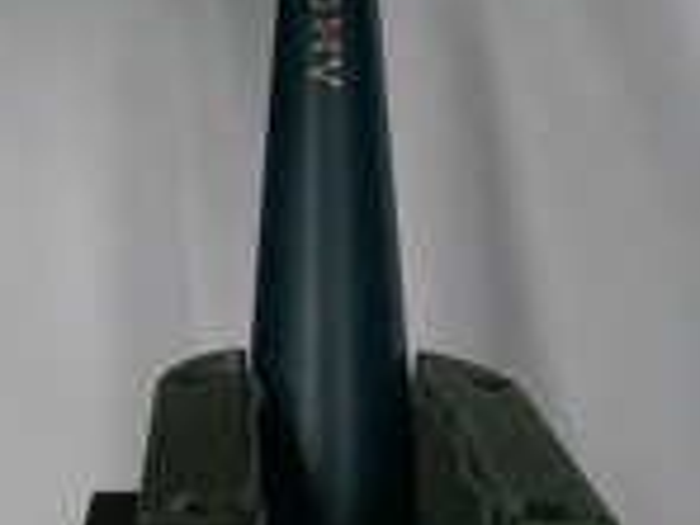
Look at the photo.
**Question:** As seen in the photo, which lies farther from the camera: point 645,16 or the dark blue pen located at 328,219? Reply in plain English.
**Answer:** Checking point 645,16 against the dark blue pen located at 328,219, the farther from the camera turns out to be point 645,16.

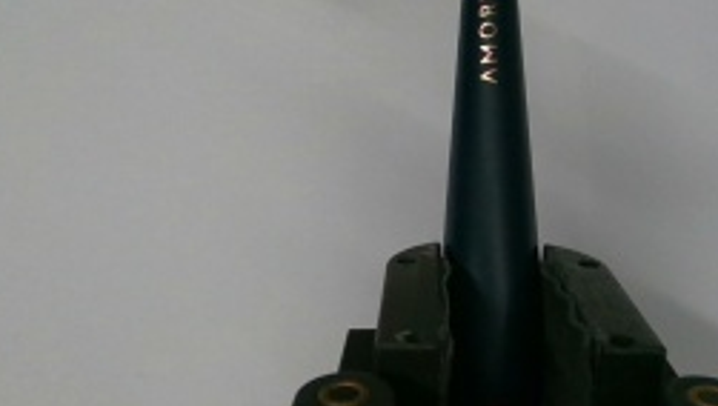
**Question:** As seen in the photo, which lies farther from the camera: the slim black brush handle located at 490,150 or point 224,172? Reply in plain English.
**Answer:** Checking the slim black brush handle located at 490,150 against point 224,172, the farther from the camera turns out to be point 224,172.

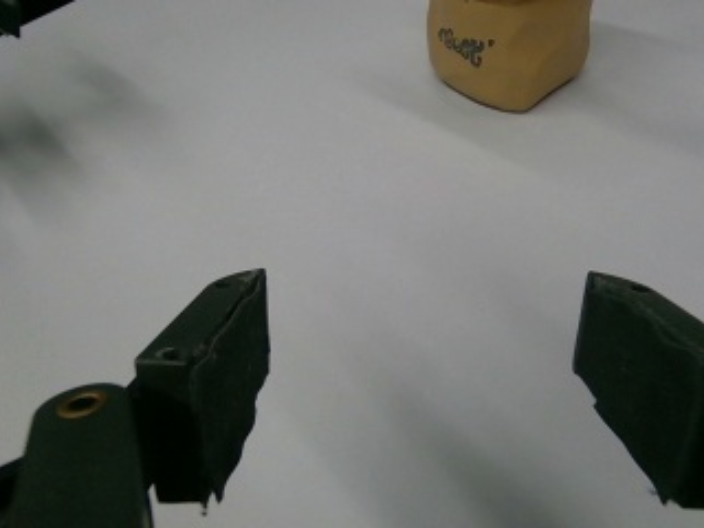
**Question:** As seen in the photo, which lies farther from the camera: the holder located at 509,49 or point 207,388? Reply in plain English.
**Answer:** Checking the holder located at 509,49 against point 207,388, the farther from the camera turns out to be the holder located at 509,49.

